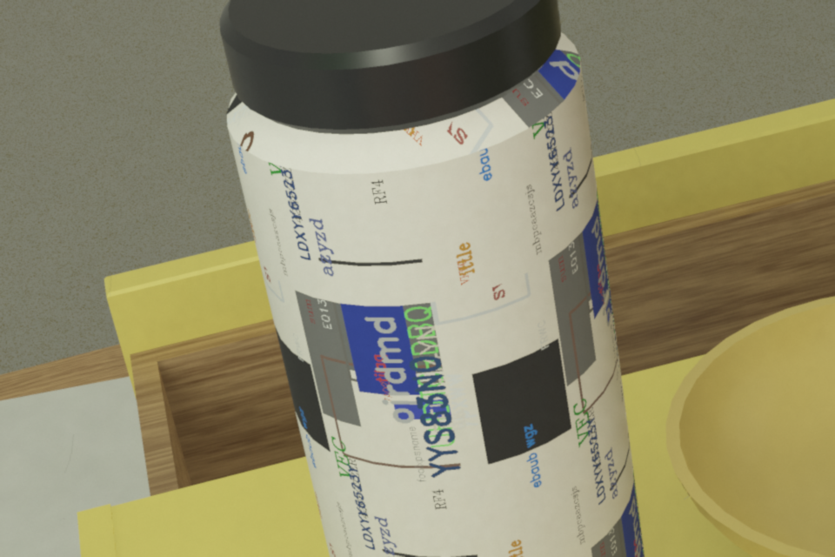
Query: What's the distance from my viewpoint to the surface at x=712, y=118? No need to be exact.
Result: In this image, the depth of the surface at x=712, y=118 is roughly 286 centimeters.
Query: What's the depth to the surface at x=291, y=70? No need to be exact.
Result: The surface at x=291, y=70 lies at roughly 32 centimeters from the camera.
Query: Which has the lower depth value, the surface at x=752, y=519 or the surface at x=571, y=10?
Result: Depth-wise, of the surface at x=752, y=519 and the surface at x=571, y=10, the nearer is the surface at x=752, y=519.
Query: The surface at x=754, y=94 from the surface at x=712, y=118, distance? No need to be exact.
Result: Straight-line distance, the surface at x=754, y=94 to the surface at x=712, y=118: 9 centimeters.
Query: the depth at the surface at x=335, y=67? No need to be exact.
Result: The surface at x=335, y=67 lies at roughly 32 centimeters from the camera.
Query: Depth to the surface at x=131, y=519, please. No need to be exact.
Result: The picture puts the surface at x=131, y=519 at a depth of 48 centimeters.
